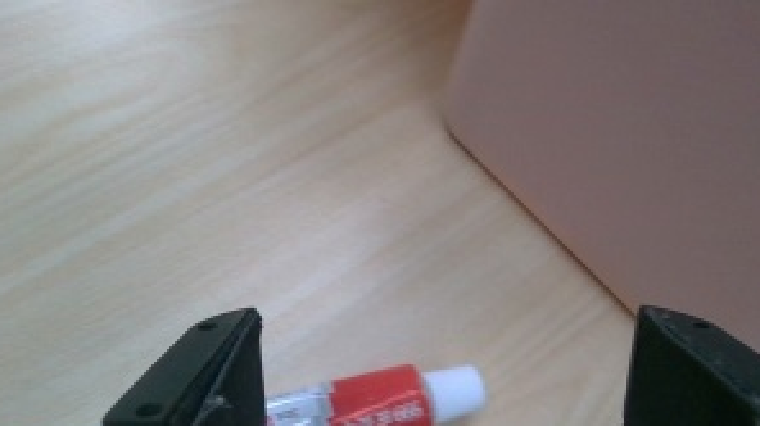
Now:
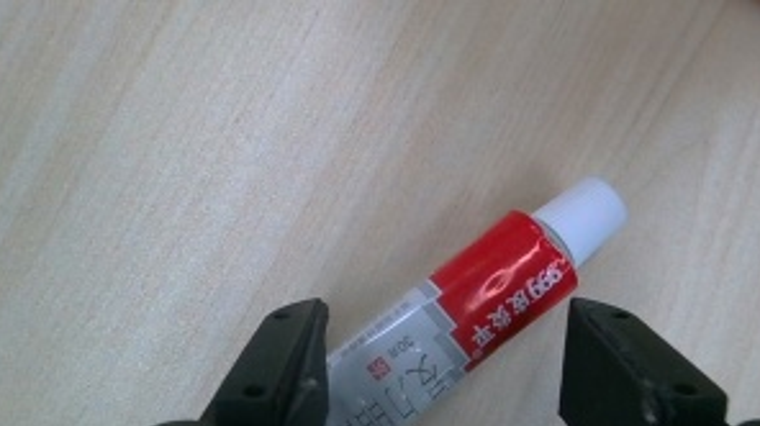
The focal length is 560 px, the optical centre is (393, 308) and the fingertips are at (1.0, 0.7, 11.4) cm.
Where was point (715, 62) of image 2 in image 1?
[594, 341]
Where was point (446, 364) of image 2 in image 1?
out of view
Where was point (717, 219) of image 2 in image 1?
out of view
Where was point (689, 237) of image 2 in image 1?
out of view
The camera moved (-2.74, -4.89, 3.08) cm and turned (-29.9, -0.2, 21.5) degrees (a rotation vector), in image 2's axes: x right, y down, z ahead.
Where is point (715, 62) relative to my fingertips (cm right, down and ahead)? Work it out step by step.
Same point in image 1: (594, 341)
Lens distortion: small
Without the rotation = (594, 341) rotated by (29.9, 0.2, -21.5) degrees = (564, -59)
Shift in x = 564 - 715 = -151 px
Pixels from centre = 564 - 393 = 171 px
Depth = (focal length × move right - pixels from centre × move ahead) / shift = (560 × (-2.74) - 171 × 3.08) / (-151) = (-1534.4 - 526.68) / (-151) = -2061.08 / (-151) = 13.6 cm
Right of the camera = (x - centre x) × depth / focal length = (715 - 393) × 13.6 / 560 = 7.8 cm
Down from the camera = (y - centre y) × depth / focal length = (62 - 308) × 13.6 / 560 = -6.0 cm
Offset = (right, down, depth) - fingertips = (7.8, -6.0, 13.6) - (1.0, 0.7, 11.4) = (6.8, -6.7, 2.2) cm
Would the fingertips close on that exact spot? no
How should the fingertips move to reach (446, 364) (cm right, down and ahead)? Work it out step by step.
Same point in image 1: out of view, so can't triangulate
Depth ≈ 10.2 cm
Right of the camera = (x - centre x) × depth / focal length = (446 - 393) × 10.2 / 560 = 1.0 cm
Down from the camera = (y - centre y) × depth / focal length = (364 - 308) × 10.2 / 560 = 1.0 cm
Offset = (right, down, depth) - fingertips = (1.0, 1.0, 10.2) - (1.0, 0.7, 11.4) = (0.0, 0.3, -1.2) cm
Would the fingertips close on that exact spot? yes
